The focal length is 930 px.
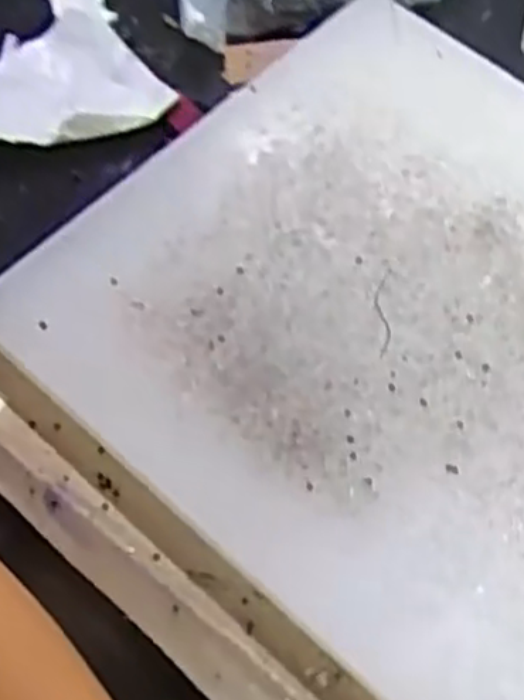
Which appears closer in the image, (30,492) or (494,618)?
(494,618)

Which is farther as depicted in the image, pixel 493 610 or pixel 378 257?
pixel 378 257

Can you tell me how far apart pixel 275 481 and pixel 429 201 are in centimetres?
15.2

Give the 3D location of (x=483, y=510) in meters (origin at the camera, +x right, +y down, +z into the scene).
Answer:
(0.084, 0.061, 0.346)

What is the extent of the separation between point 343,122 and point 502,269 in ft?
0.394

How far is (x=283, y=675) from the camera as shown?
1.122ft

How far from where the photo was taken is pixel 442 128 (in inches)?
17.57

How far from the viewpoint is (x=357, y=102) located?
477mm

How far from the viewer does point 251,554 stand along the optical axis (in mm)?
357

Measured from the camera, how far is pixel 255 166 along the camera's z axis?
46.0 centimetres

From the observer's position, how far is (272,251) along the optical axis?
42.4 centimetres

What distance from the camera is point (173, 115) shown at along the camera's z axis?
1.771 ft

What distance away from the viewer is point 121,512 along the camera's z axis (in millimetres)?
391

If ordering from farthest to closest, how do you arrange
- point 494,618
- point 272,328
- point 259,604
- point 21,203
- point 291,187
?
1. point 21,203
2. point 291,187
3. point 272,328
4. point 259,604
5. point 494,618

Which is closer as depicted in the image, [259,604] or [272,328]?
[259,604]

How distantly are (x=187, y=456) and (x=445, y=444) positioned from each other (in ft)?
0.341

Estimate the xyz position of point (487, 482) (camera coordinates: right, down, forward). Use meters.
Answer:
(0.087, 0.051, 0.352)

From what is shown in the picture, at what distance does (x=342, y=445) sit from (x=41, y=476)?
5.12 inches

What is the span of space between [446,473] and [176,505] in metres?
0.110

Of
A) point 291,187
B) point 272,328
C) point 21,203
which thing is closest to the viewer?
point 272,328

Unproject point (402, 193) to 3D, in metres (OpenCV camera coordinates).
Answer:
(0.065, -0.070, 0.436)

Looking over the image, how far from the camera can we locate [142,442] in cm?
39.2

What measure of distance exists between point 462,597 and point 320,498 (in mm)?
68
